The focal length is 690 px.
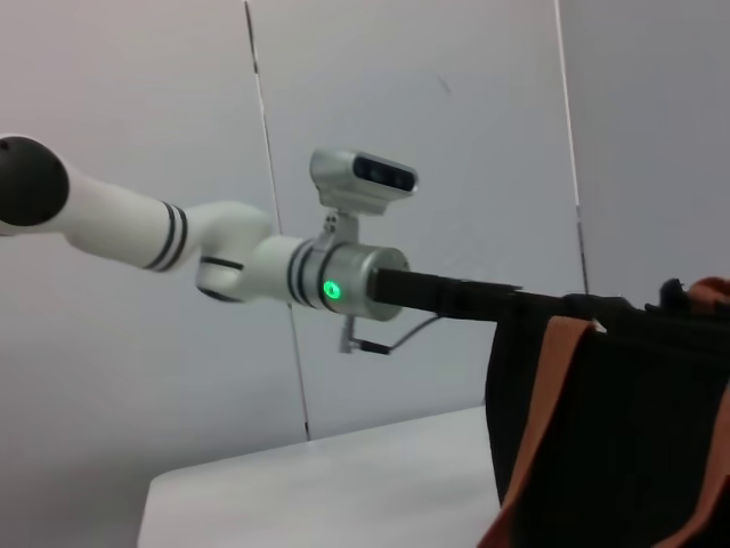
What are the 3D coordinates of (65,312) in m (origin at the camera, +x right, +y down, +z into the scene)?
(-0.355, 0.042, 0.804)

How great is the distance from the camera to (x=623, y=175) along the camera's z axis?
86.7cm

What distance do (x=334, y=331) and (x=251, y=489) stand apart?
23.5 cm

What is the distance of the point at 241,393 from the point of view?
0.859 meters

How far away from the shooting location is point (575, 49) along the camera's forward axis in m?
0.925

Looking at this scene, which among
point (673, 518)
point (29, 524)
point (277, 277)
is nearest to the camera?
point (673, 518)

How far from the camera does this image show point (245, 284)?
59.7 cm

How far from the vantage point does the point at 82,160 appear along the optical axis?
805mm

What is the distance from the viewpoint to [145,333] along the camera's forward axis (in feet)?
2.715

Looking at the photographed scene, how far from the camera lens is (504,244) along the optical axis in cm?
94.1

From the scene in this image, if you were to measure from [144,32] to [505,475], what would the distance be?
0.674m

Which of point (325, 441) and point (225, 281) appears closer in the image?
point (225, 281)

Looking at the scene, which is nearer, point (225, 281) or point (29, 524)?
point (225, 281)

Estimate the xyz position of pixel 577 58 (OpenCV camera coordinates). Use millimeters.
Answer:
(272, -287, 923)

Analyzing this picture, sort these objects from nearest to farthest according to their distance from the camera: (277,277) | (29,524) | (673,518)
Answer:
(673,518) < (277,277) < (29,524)

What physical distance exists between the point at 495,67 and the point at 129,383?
0.614 m

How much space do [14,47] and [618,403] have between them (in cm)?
75.8

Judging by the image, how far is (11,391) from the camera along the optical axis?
0.794 meters

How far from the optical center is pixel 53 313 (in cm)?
80.1

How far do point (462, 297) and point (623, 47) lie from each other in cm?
52.3

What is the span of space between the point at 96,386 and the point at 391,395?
0.362m

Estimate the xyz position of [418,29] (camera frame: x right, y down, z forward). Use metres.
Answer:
(0.058, -0.318, 0.896)
